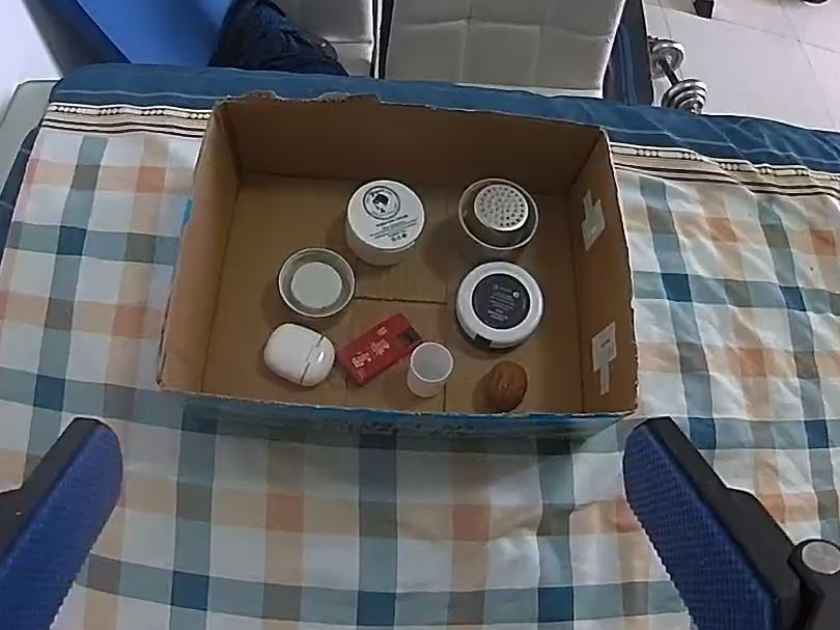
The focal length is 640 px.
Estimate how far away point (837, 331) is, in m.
0.55
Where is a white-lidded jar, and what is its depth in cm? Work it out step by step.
Position in the image: (384, 217)
Endpoints: (363, 260), (401, 183)
Span in the image = sqrt((401 - 363)^2 + (260 - 183)^2) = 86 px
Actual span: about 7.7 cm
Depth = focal length * actual span / span in the image = 640 * 7.7 / 86 = 57.3 cm
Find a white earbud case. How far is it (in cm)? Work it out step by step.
Position in the image: (299, 352)
Endpoints: (267, 339), (330, 371)
Span in the image = sqrt((330 - 267)^2 + (371 - 339)^2) = 71 px
Actual span: about 5.7 cm
Depth = focal length * actual span / span in the image = 640 * 5.7 / 71 = 51.4 cm
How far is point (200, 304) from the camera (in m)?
0.51
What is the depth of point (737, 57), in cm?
177.6
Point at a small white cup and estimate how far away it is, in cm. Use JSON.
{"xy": [430, 367], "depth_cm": 49.0}
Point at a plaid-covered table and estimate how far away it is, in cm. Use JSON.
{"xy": [366, 573], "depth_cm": 44.9}
